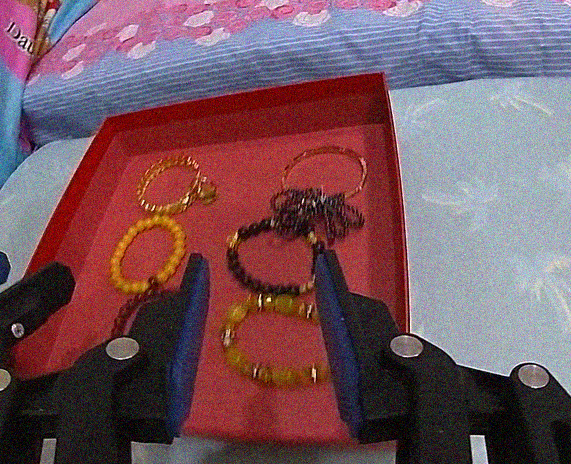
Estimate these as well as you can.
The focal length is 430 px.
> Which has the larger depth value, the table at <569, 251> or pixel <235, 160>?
Pixel <235, 160>
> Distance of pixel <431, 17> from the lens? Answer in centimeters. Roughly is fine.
33 cm
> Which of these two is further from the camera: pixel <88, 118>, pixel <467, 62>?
Pixel <88, 118>
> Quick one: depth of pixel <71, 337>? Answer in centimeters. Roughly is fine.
27 cm
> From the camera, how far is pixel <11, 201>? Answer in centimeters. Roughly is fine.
39 cm
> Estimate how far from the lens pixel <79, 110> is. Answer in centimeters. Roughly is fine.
46 cm
